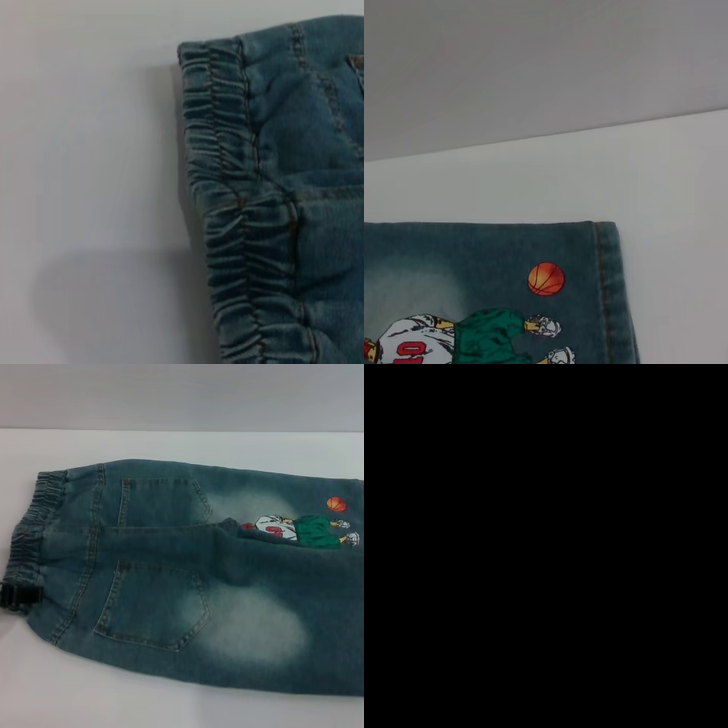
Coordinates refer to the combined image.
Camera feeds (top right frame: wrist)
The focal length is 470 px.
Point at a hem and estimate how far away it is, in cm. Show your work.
Position in the image: (609, 280)
Opposite edges: (601, 299), (626, 297)
Size in pixels = sqrt((626 - 601)^2 + (299 - 297)^2) = 25 px
Physical size ≈ 1.7 cm
Distance = focal length * physical size / size in pixels = 470 * 1.7 / 25 = 32.0 cm
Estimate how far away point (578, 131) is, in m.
0.451
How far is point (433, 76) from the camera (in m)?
0.417
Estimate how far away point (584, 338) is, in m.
0.312
